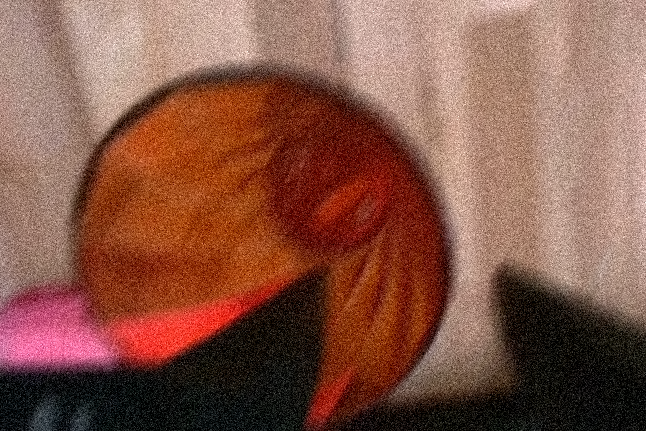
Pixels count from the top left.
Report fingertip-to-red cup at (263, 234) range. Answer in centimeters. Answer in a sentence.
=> The straight-line distance between the gripper tips and the red cup at (263, 234) is 11.6 cm.
